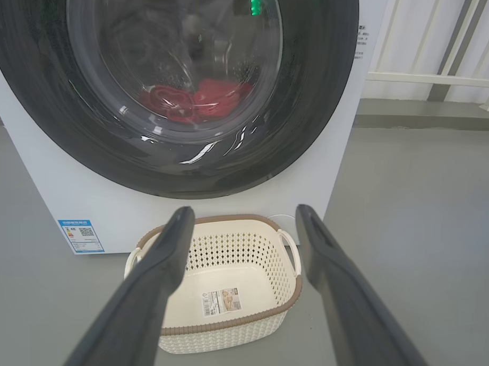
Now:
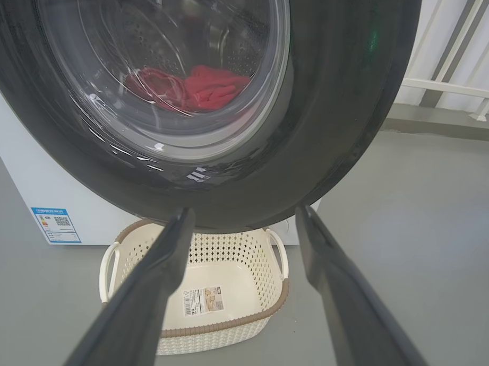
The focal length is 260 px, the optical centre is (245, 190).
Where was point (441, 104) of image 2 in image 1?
[449, 97]
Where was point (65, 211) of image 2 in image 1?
[89, 222]
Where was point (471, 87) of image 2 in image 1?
[478, 78]
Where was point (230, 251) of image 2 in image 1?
[245, 253]
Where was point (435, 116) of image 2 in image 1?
[443, 110]
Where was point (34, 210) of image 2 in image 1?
[60, 222]
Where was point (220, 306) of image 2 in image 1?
[237, 306]
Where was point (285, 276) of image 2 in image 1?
[298, 273]
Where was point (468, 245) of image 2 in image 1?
[484, 237]
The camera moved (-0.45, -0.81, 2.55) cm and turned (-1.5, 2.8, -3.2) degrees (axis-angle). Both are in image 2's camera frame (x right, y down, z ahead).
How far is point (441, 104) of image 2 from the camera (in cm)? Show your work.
Match in image 1: (449, 97)
Lens distortion: too large to triangulate
Depth ~ 151.8 cm
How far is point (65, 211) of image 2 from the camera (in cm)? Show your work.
Match in image 1: (89, 222)
Lens distortion: small
Corrected for the turn = (89, 222) rotated by (1.5, -2.8, 3.2) degrees = (70, 207)
Shift in x = 70 - 65 = 5 px, too small to triangulate
Depth ~ 51.7 cm
